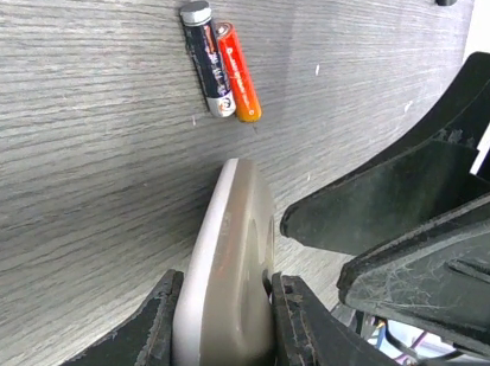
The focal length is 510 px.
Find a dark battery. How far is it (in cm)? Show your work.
Position in the image: (197, 12)
Endpoints: (192, 1), (221, 116)
Span in pixels = √((221 − 192)² + (116 − 1)²) = 119 px
Physical span ≈ 4.2 cm
Depth = focal length × physical span / span in pixels = 510 × 4.2 / 119 = 18.0 cm
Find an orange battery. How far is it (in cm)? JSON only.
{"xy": [249, 109], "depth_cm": 20.7}
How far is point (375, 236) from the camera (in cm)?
22.2
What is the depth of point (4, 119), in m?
0.123
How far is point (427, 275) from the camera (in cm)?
16.3
